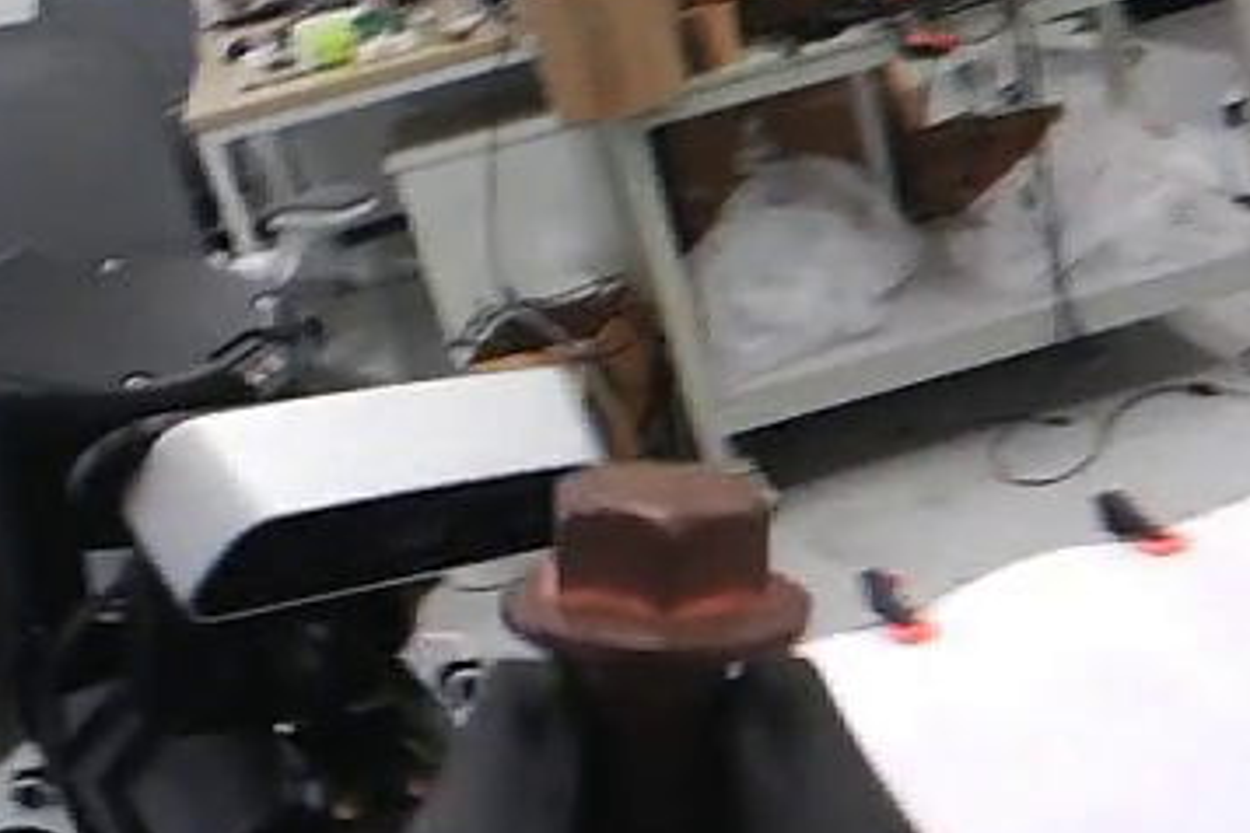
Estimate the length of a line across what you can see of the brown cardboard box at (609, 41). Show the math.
True size: about 19.0 cm
Edge pixels: (539, 58), (676, 26)
Size in the image = sqrt((676 - 539)^2 + (58 - 26)^2) = 141 px
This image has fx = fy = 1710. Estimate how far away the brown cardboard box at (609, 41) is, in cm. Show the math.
Depth = focal length * true size / size in the image = 1710 * 19.0 / 141 = 230.4 cm
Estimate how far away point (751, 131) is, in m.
3.028
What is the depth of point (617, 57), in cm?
230.1
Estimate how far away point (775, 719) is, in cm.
10.1
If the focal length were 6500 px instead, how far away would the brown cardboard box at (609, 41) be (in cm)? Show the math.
Depth = focal length * true size / size in the image = 6500 * 19.0 / 141 = 875.9 cm
